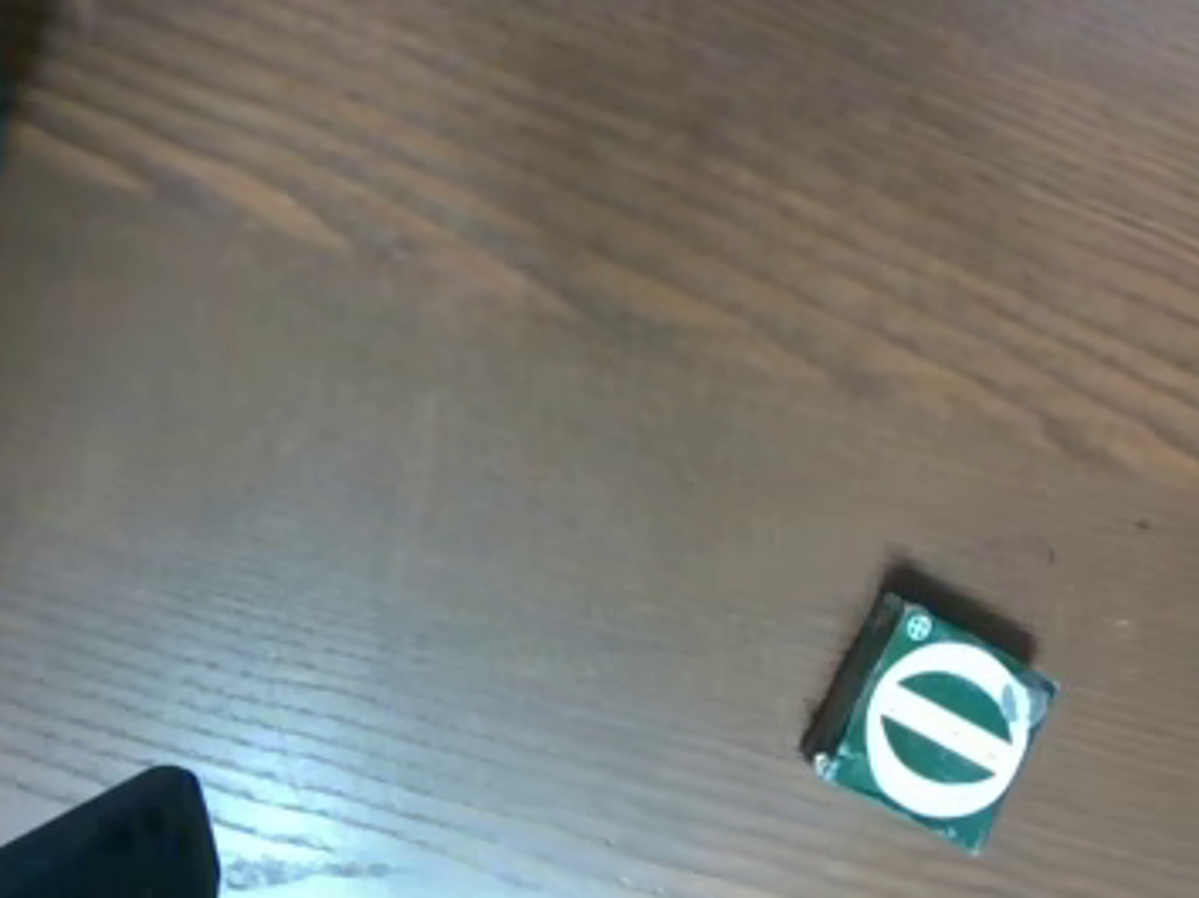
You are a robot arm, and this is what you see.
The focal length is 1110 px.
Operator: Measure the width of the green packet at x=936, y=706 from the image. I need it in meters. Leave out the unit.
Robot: 0.067
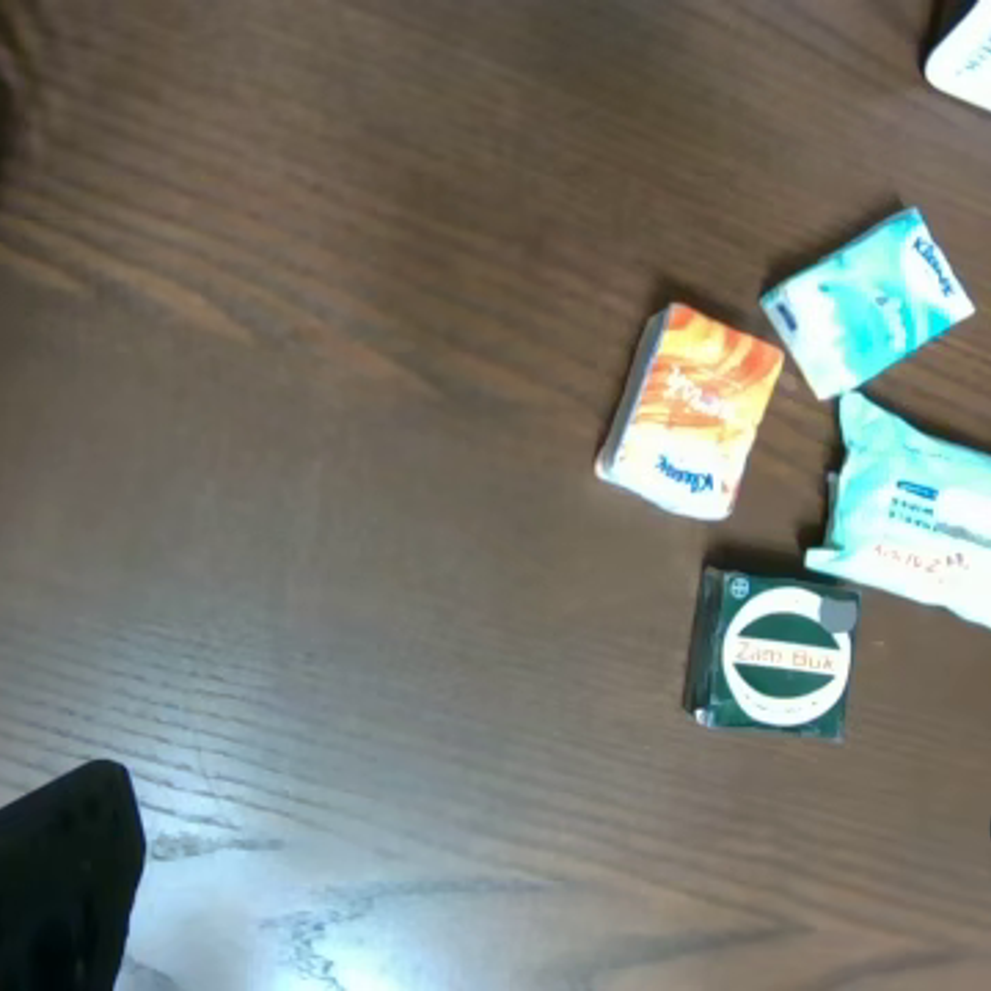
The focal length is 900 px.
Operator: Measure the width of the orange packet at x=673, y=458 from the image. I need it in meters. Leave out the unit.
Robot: 0.055
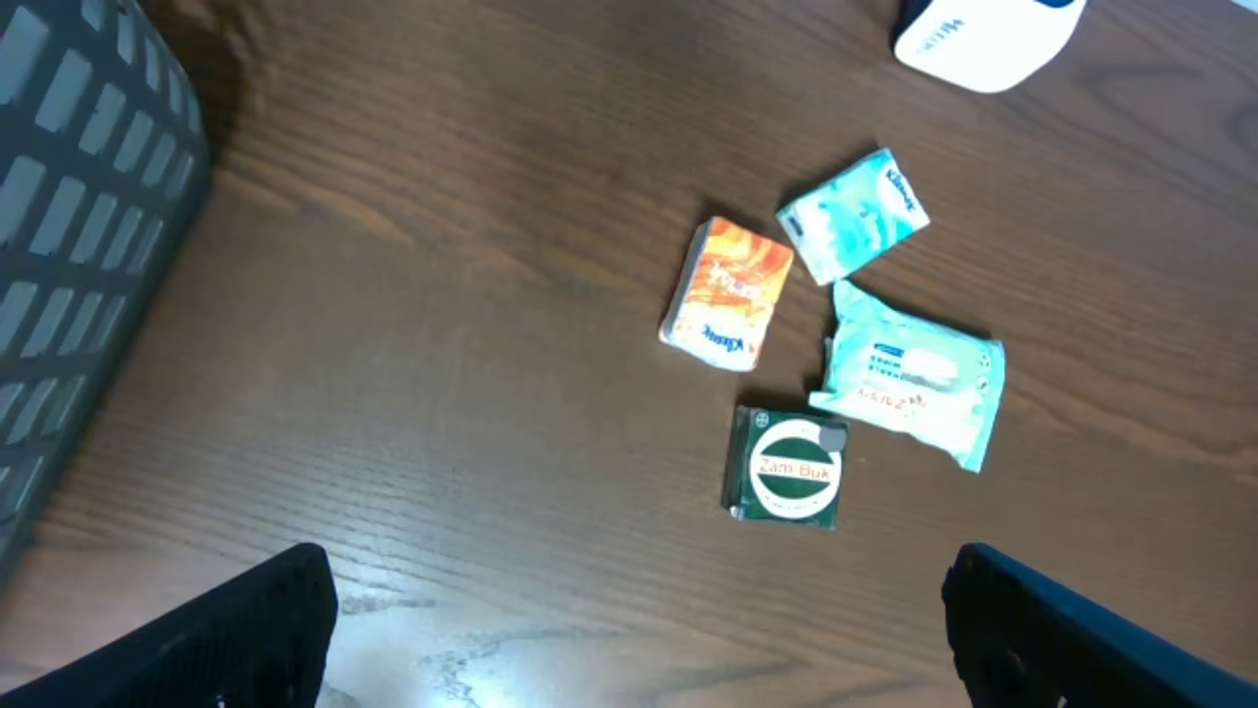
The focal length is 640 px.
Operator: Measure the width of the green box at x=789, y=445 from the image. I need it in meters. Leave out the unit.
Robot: 0.066
